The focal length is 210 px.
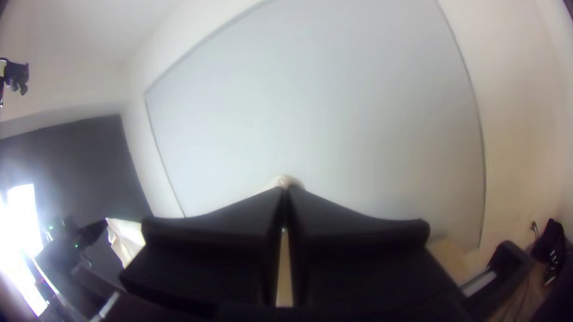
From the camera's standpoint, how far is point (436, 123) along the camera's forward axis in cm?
67.1

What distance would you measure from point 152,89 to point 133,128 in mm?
474

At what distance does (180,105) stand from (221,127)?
1.140ft

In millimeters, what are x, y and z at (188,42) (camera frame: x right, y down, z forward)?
(-585, -561, 1020)

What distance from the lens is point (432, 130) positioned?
68.2cm

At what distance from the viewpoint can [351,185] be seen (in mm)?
833

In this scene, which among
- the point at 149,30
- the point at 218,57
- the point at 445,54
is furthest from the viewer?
the point at 149,30

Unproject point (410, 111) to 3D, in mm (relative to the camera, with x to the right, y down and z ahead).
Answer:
(492, -101, 705)

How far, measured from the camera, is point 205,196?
1.155 metres

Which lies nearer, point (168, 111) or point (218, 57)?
point (218, 57)

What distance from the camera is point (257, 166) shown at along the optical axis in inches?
38.63

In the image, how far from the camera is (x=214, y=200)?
1131 mm

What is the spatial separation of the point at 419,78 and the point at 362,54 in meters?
0.255

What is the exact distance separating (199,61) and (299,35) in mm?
575

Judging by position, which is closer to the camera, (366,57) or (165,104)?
(366,57)

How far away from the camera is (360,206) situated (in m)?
0.831

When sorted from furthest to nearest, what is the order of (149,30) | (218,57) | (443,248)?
1. (149,30)
2. (218,57)
3. (443,248)

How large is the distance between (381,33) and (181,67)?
1.079 meters

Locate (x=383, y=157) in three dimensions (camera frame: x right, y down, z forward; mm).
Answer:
(393, 86, 771)

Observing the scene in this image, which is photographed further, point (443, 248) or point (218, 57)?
point (218, 57)

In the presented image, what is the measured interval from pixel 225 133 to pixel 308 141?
0.432 meters

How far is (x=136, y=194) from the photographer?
1.502 meters

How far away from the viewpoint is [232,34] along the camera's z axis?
2.996 ft
